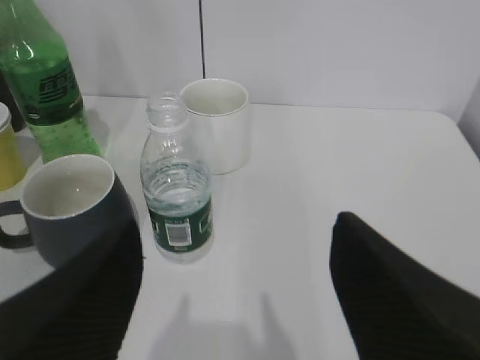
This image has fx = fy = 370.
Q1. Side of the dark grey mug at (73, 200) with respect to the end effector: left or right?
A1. Left.

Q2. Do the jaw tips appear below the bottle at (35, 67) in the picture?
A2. Yes.

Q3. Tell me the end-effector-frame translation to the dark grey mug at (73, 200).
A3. 15.2 cm left, 10.2 cm down, 21.2 cm forward.

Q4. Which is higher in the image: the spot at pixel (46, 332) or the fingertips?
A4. The fingertips.

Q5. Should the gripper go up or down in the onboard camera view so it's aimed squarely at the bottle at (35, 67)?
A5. Up.

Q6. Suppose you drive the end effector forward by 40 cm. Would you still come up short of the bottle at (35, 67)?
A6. No.

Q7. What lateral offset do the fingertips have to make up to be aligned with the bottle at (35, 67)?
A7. 16.9 cm left.

